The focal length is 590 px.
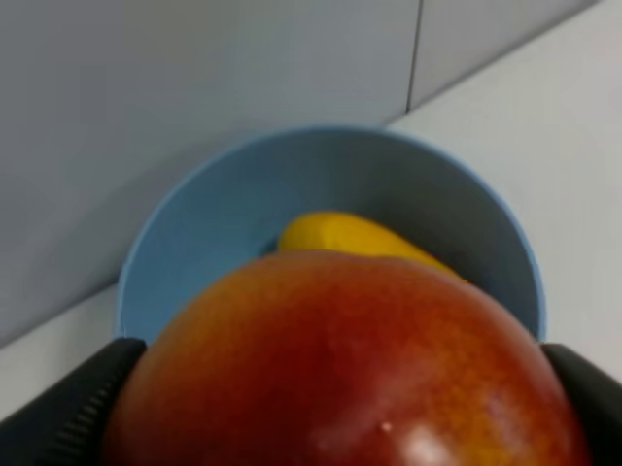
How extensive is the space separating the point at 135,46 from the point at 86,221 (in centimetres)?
12.2

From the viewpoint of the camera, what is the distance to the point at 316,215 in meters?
0.360

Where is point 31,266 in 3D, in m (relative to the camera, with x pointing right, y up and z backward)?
(-0.171, -0.023, -0.367)

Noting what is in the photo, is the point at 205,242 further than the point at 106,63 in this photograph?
Yes

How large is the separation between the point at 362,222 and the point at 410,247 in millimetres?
36

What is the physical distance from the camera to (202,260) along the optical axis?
0.371m

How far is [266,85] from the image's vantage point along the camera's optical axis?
37.9cm

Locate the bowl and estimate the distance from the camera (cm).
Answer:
(194, 233), 36.2 cm

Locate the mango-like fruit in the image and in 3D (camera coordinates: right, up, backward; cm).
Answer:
(341,235), at (1.9, -0.3, -34.2)

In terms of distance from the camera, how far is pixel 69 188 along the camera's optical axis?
344 mm

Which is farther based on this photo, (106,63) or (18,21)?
(106,63)

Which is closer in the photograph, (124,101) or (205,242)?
(124,101)

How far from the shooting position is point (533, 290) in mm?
314

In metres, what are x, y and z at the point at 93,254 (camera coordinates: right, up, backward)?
(-0.142, -0.017, -0.391)

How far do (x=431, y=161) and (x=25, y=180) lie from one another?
22.8cm

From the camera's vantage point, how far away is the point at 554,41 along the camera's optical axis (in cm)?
52.1

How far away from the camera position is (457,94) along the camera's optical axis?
49.3 cm

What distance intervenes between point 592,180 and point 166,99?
0.984ft

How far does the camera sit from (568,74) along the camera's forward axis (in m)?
0.494

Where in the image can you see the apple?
(350, 368)
